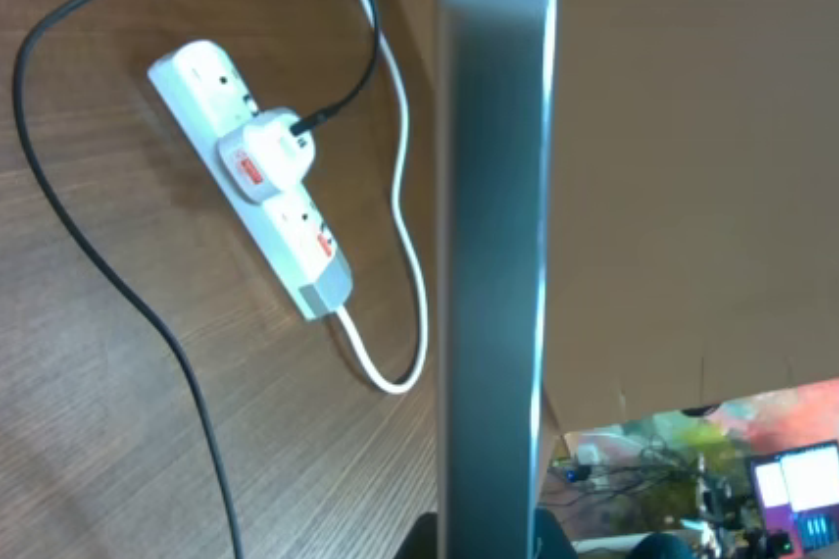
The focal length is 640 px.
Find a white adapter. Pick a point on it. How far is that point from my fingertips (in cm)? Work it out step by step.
Where the fingertips would meet: at (479, 544), depth ≈ 9.5 cm
White adapter: at (255, 157), depth ≈ 40.6 cm
Ahead = object depth − fingertip depth = 40.6 − 9.5 = 31.1 cm
Right of the fingertips ≈ -14.6 cm
Down from the fingertips ≈ -13.7 cm
Total distance = √(ahead² + right² + down²) = √(31.1² + (-14.6)² + (-13.7)²) = 37.0 cm
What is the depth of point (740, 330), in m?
0.844
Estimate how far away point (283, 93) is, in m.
0.533
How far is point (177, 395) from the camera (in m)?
0.372
